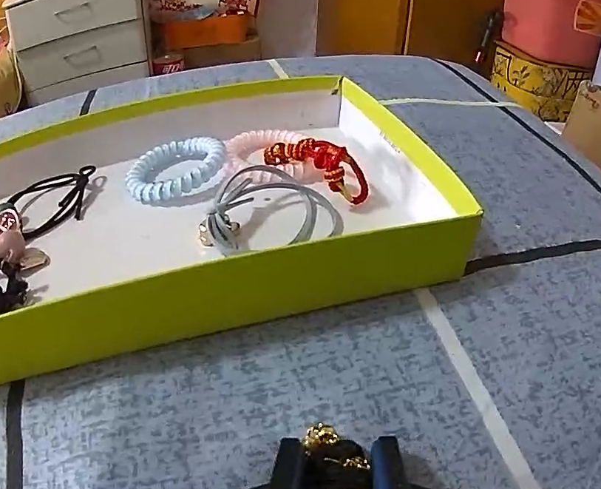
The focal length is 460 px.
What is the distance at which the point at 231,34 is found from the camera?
1438 mm

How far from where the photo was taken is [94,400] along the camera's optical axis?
129 millimetres

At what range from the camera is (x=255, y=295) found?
14.4cm

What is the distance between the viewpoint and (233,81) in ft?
1.11

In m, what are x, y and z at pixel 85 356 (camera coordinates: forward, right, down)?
(0.137, -0.073, 0.034)

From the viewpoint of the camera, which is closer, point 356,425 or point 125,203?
point 356,425

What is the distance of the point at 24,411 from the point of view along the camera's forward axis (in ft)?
0.41

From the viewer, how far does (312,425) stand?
4.93 inches

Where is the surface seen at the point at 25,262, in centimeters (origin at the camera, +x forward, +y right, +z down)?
(17.8, -12.3, 0.2)

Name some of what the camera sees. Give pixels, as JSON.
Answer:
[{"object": "black-and-gold chain ornament", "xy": [343, 481]}]

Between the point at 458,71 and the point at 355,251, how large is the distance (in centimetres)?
31.9

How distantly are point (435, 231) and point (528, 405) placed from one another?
6.7cm

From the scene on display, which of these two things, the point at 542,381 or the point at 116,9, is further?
the point at 116,9

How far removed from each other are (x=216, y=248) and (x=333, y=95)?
0.13 m

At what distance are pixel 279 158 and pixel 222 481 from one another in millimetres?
152

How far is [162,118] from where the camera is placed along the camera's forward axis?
0.802 ft

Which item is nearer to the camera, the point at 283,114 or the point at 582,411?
the point at 582,411

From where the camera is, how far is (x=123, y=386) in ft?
0.44
